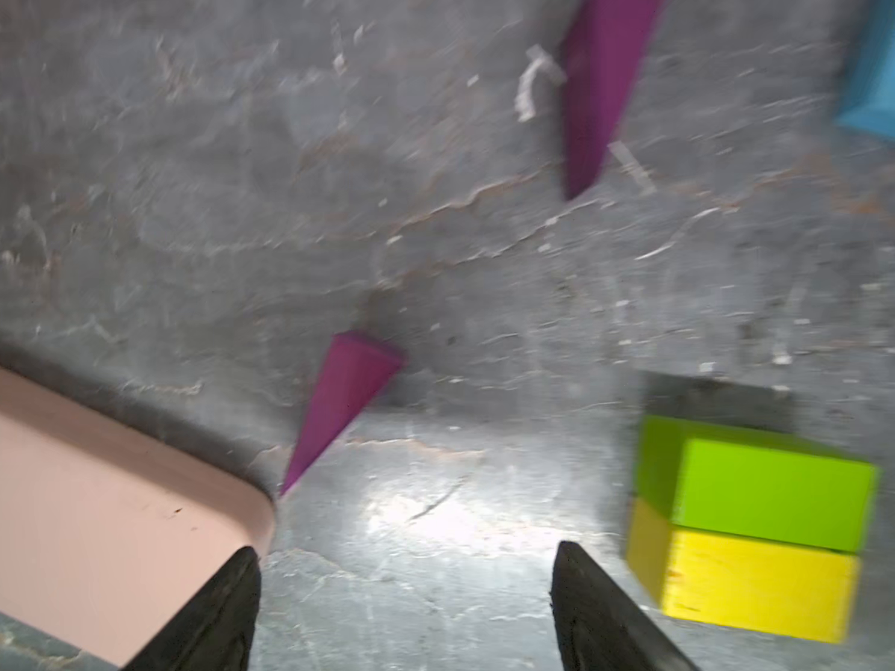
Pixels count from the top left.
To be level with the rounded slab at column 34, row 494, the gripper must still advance 2 inches.
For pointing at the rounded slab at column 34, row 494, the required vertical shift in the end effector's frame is down.
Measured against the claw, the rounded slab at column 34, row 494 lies left.
